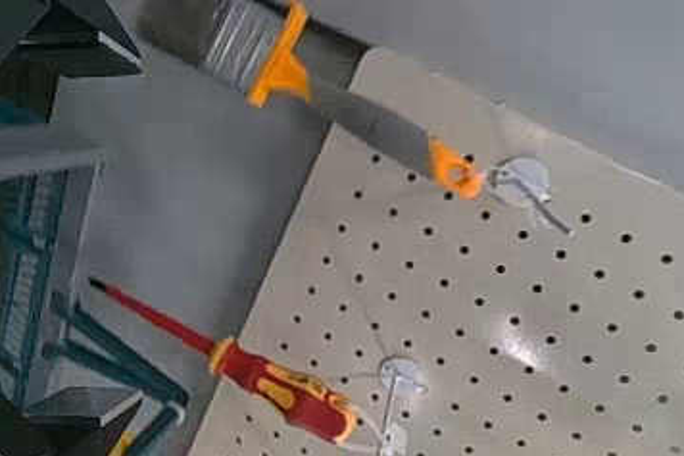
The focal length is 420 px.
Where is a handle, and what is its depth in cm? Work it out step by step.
Position in the image: (367, 120)
Edge pixels: (309, 86), (481, 185)
Apparent span = √((481 - 309)² + (185 - 86)²) = 198 px
Physical span ≈ 11.0 cm
Distance from the camera = focal length × physical span / apparent span = 420 × 11.0 / 198 = 23.3 cm
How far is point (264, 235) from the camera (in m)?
0.36
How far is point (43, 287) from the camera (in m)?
0.30
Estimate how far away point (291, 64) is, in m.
0.23
